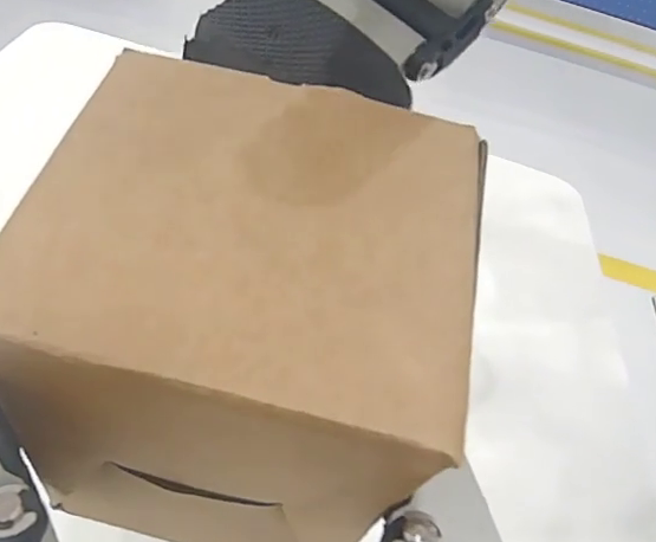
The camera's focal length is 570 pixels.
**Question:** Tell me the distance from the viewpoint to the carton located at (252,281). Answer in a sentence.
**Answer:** It's roughly 9.5 cm from the lens.

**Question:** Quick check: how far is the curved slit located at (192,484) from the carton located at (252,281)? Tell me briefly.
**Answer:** Best guess: 4.1 cm.

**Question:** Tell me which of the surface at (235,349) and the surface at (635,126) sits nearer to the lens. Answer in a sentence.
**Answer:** It's the surface at (235,349).

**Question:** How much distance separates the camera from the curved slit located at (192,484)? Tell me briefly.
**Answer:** 10.1 cm or so.

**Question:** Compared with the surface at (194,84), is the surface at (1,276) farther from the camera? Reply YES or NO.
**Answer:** NO

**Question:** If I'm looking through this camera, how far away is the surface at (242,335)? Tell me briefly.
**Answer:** 8.7 cm or so.

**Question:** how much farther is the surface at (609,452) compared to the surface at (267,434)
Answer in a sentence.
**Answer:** The surface at (609,452) is 31.2 cm farther back.

